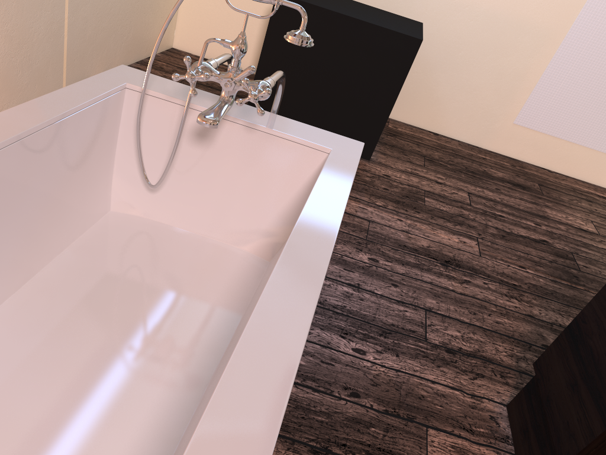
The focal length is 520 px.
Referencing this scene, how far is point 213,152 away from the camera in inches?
61.5

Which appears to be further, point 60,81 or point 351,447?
point 60,81

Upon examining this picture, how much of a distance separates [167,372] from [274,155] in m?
0.70

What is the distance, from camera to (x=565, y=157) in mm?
4249

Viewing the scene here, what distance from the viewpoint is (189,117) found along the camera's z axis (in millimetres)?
1533

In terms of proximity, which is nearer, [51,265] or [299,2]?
[51,265]

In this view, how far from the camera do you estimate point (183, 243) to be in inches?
62.2

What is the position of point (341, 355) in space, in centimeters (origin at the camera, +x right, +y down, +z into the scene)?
(13, 37, 181)

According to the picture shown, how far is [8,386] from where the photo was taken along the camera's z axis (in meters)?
1.04

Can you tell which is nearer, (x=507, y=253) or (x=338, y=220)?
(x=338, y=220)

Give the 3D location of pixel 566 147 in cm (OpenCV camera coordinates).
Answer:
(211, -81, 421)

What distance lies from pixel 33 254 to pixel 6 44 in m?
1.65

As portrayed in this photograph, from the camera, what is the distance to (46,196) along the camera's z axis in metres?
1.29

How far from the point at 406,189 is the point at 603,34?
1.99 metres

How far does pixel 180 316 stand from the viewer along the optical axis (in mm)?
1324

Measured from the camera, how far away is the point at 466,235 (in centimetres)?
286

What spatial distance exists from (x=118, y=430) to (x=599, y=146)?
14.1ft

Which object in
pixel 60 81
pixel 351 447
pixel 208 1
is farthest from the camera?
pixel 208 1

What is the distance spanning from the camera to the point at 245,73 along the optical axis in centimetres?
125

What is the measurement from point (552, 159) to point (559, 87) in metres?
0.58

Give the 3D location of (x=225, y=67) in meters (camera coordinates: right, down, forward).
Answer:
(-0.63, -1.49, 4.31)

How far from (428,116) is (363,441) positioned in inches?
130

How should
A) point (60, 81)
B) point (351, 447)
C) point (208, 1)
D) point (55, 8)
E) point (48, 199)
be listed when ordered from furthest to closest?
1. point (208, 1)
2. point (60, 81)
3. point (55, 8)
4. point (351, 447)
5. point (48, 199)
